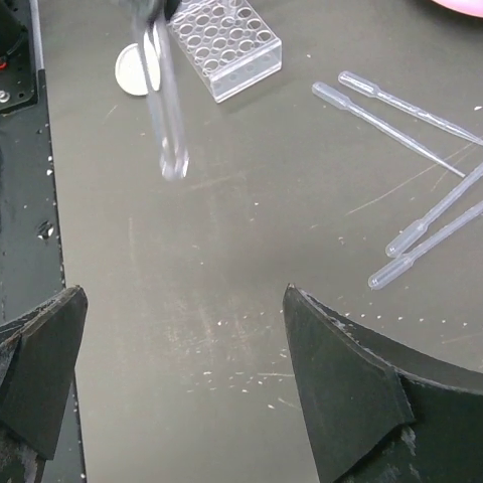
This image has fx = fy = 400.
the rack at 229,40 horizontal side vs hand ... right
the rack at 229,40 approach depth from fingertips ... 0.316 m
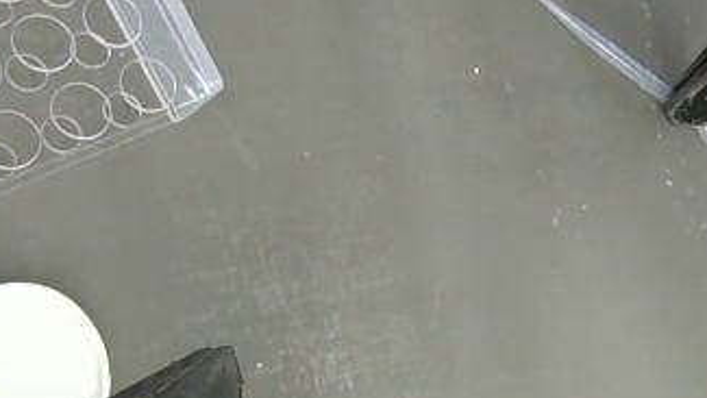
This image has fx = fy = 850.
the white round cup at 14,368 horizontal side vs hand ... left
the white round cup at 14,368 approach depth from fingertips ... 0.036 m
